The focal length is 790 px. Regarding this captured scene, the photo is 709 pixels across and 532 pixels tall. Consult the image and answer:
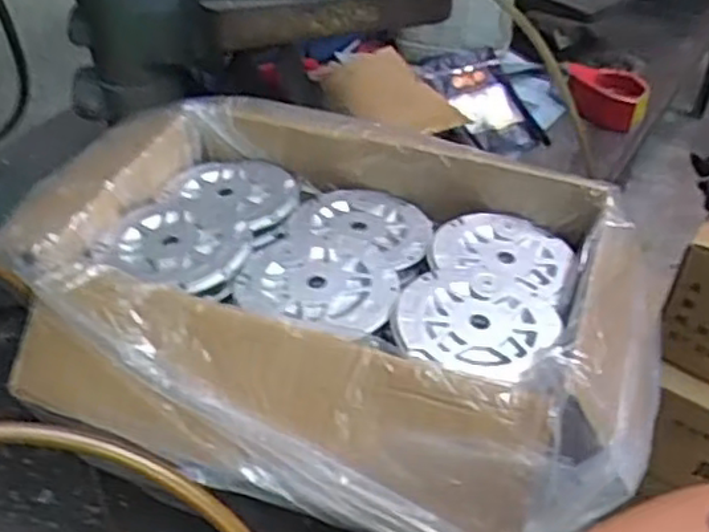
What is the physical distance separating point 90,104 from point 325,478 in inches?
22.35

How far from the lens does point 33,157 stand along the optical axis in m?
1.148

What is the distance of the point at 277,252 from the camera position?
0.705 metres

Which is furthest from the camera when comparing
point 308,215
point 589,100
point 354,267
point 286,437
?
point 589,100

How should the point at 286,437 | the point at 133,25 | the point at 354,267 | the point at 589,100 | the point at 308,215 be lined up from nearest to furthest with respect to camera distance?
the point at 286,437, the point at 354,267, the point at 308,215, the point at 133,25, the point at 589,100

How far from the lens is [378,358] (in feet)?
1.876

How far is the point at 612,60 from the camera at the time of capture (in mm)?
1642

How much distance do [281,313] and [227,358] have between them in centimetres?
6.3

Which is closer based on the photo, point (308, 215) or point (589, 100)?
point (308, 215)

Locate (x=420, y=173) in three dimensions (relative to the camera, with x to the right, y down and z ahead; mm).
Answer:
(65, -91, 765)

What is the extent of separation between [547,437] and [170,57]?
637 mm

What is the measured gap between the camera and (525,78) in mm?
1178

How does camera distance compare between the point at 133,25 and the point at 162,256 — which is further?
the point at 133,25

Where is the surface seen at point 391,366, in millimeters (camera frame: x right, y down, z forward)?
(27, 72, 566)

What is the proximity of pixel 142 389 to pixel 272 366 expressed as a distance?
103 millimetres

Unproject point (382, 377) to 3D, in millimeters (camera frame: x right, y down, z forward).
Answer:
(20, 80, 569)

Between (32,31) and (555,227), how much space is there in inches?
34.75

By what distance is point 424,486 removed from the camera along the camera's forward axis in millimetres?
553

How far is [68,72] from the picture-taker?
1287 mm

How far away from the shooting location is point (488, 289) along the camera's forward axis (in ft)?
2.162

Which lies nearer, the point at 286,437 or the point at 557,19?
the point at 286,437

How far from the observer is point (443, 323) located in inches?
24.67

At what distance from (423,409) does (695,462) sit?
0.735 meters
